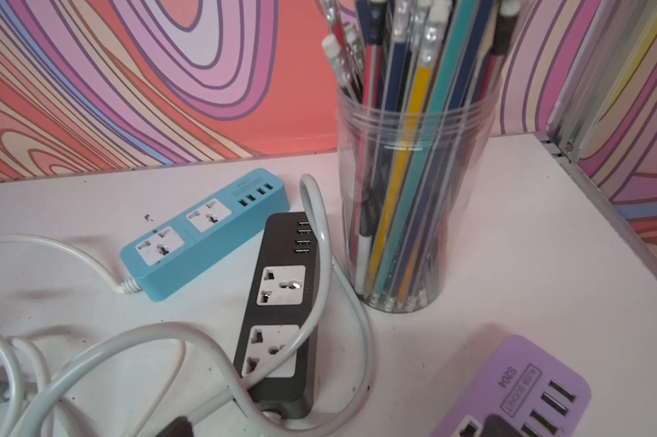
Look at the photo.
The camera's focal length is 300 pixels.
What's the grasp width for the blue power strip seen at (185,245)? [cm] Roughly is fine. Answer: 6 cm.
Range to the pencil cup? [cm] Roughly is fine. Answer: 15 cm.
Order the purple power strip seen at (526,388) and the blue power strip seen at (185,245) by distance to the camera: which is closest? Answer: The purple power strip.
